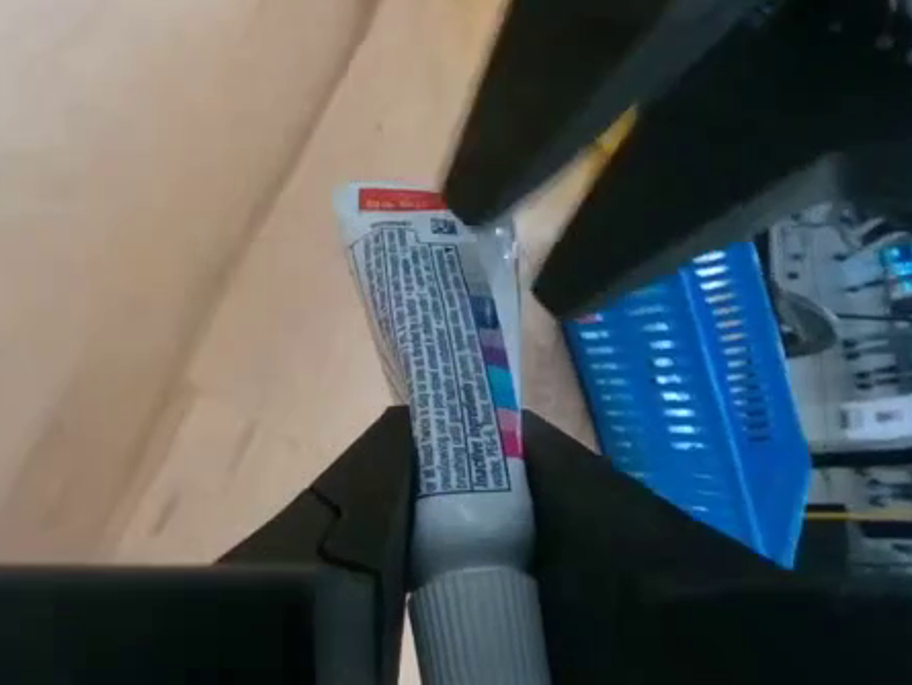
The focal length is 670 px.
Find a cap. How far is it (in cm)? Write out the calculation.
Location: (476, 610)
Edge pixels: (412, 626), (542, 626)
Span in pixels = 542 - 412 = 130 px
Actual span ≈ 1.5 cm
Distance from the camera = focal length * actual span / span in pixels = 670 * 1.5 / 130 = 7.7 cm
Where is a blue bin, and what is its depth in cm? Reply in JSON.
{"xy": [675, 353], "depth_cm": 24.1}
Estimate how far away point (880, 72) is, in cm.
11.6
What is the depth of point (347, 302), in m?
0.184
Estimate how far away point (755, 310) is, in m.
0.321
